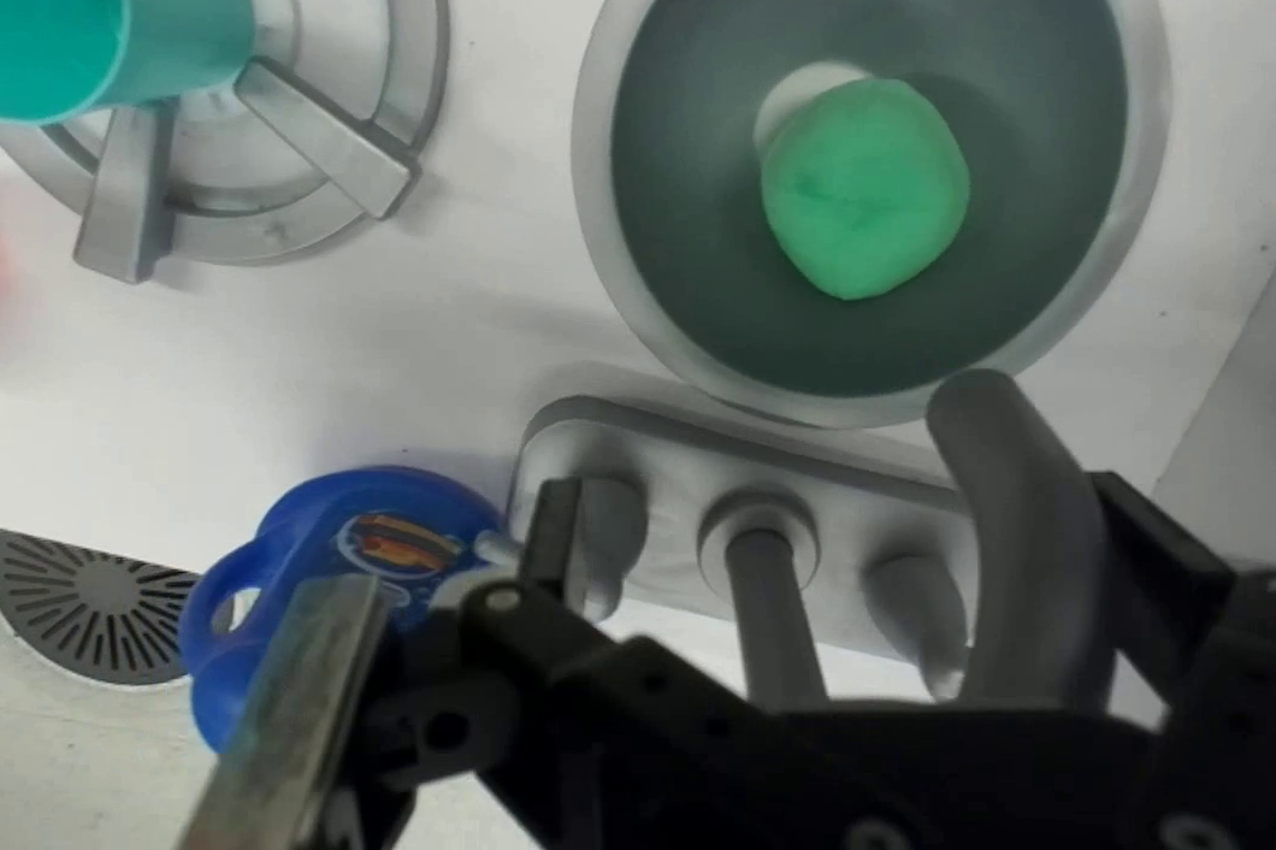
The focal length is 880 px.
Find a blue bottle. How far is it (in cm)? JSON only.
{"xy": [297, 542], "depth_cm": 23.6}
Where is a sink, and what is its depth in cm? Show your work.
Pixel: (592, 177)
Edges: (578, 206), (1147, 206)
Size in pixels = 1147 - 578 = 569 px
Physical size: about 16.1 cm
Depth = focal length * physical size / size in pixels = 880 * 16.1 / 569 = 24.9 cm
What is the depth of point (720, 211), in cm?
26.2
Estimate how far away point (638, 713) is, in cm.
8.6
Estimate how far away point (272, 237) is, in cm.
25.1
